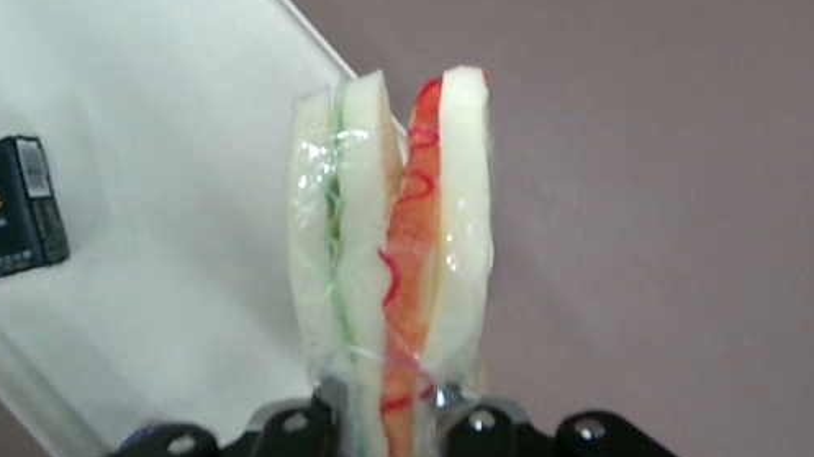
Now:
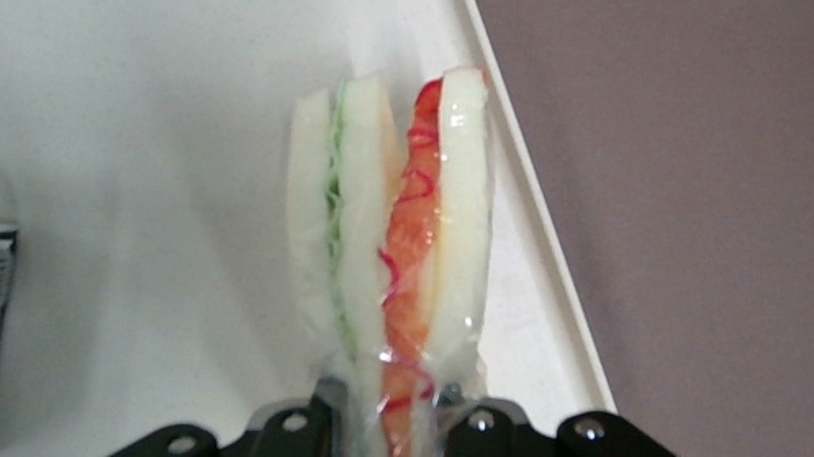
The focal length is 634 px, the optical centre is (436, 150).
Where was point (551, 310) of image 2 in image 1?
[336, 71]
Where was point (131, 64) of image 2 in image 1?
[57, 34]
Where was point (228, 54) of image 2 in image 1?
[104, 7]
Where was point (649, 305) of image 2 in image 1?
[393, 47]
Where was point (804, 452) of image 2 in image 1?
[524, 95]
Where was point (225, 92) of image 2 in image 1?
[111, 28]
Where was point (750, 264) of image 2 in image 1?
[447, 1]
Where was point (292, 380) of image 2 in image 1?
[209, 162]
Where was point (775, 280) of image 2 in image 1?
[466, 4]
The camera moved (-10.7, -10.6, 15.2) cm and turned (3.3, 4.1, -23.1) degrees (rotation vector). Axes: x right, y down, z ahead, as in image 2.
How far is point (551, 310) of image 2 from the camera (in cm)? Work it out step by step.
In image 1: (336, 71)
Lens distortion: small
Corrected for the turn = (336, 71) rotated by (-3.3, -4.1, 23.1) degrees = (323, 64)
Parallax in y = 64 - 310 = -246 px
Pixels from centre = 64 - 150 = -86 px
Depth = (focal length · move down - pixels from centre · move ahead) / parallax = (634 · (-10.6) - (-86) · 15.2) / (-246) = (-6720.4 - (-1307.2)) / (-246) = -5413.2 / (-246) = 22.0 cm
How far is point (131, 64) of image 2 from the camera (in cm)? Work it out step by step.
In image 1: (57, 34)
Lens distortion: small
Corrected for the turn = (57, 34) rotated by (-3.3, -4.1, 23.1) degrees = (73, -85)
Parallax in y = -85 - 64 = -149 px
Pixels from centre = -85 - 150 = -235 px
Depth = (focal length · move down - pixels from centre · move ahead) / parallax = (634 · (-10.6) - (-235) · 15.2) / (-149) = (-6720.4 - (-3572)) / (-149) = -3148.4 / (-149) = 21.1 cm
